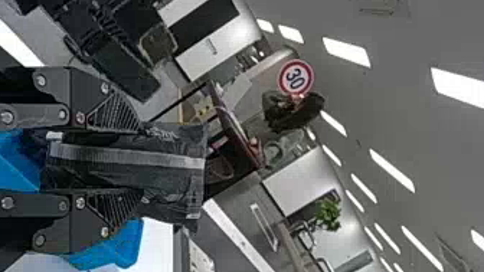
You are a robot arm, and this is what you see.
If objects were handed over in order from the top of the image to the bottom, which of the leafy green plant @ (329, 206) or the round red-bordered sign would be handed over last? the leafy green plant
Would the horizontal pixel coordinate of the centre be larger than that of the leafy green plant? no
Assuming they are the same real size, which would fill more of this camera's frame, the leafy green plant or the round red-bordered sign? the round red-bordered sign
Is there more horizontal room between the leafy green plant and the left edge of the photo than between it and the right edge? yes
